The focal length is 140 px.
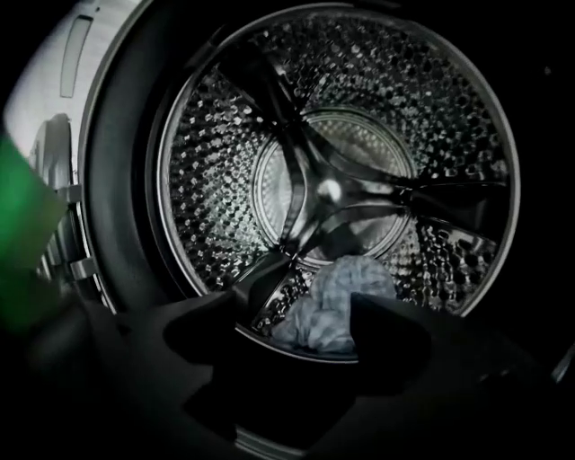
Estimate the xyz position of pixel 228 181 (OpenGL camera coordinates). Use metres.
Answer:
(-0.183, 0.139, -0.365)

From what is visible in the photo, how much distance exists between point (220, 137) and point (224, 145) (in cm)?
2.5

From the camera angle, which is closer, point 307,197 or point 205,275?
point 205,275

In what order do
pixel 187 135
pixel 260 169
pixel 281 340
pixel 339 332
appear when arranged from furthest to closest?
1. pixel 260 169
2. pixel 187 135
3. pixel 281 340
4. pixel 339 332

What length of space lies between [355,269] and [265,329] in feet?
0.701

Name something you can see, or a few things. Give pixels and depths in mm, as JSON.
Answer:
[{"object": "pale cloth", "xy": [337, 301], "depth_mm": 204}, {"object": "drum", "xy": [216, 180], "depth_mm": 324}]

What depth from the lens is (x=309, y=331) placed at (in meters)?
0.143

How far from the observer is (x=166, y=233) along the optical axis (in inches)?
5.22

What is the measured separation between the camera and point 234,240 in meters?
0.367

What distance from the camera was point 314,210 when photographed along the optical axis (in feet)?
1.456

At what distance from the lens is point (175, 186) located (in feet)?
0.745

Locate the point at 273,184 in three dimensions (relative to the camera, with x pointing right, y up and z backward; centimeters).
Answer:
(-6.3, 15.6, -46.6)

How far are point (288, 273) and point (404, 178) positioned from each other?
0.470 meters

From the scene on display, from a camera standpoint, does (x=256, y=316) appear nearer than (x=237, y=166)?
Yes

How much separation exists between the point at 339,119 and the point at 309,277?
52.4 cm

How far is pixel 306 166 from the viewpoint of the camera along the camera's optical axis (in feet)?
1.373

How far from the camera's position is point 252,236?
0.444 m

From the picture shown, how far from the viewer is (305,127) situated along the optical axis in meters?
0.383
